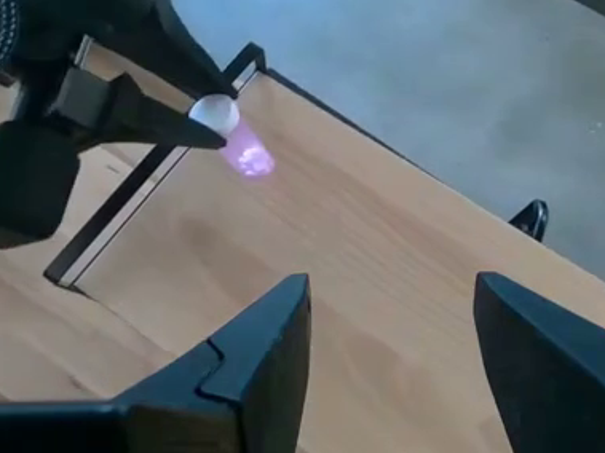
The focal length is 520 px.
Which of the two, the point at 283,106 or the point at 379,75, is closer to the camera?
the point at 283,106

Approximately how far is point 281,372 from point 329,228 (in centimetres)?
28.0

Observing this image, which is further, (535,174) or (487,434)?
(535,174)

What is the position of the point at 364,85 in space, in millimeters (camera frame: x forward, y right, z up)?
(1519, 188, 421)

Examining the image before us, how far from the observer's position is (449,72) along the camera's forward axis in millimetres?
1528

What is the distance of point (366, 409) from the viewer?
31.9 centimetres

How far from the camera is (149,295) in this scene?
13.59 inches

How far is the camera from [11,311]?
497 mm

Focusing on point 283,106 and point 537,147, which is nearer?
point 283,106

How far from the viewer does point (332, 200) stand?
0.361 meters

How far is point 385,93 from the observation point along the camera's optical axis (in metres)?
1.510

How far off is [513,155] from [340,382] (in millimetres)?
1291

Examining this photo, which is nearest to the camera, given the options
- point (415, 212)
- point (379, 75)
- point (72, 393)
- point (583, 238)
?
point (415, 212)

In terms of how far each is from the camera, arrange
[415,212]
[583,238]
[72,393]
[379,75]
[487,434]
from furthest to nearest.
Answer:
[379,75], [583,238], [72,393], [415,212], [487,434]

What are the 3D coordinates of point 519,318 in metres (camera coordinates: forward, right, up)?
(0.082, 0.036, -0.015)

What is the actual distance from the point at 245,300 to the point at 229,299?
0.010m

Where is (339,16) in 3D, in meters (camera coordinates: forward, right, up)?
(1.602, 0.118, 0.662)

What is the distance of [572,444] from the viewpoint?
6.9 centimetres

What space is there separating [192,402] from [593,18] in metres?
1.942

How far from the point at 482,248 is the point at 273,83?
0.639 ft

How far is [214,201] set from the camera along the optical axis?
0.363 metres

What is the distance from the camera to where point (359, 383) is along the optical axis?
324 millimetres
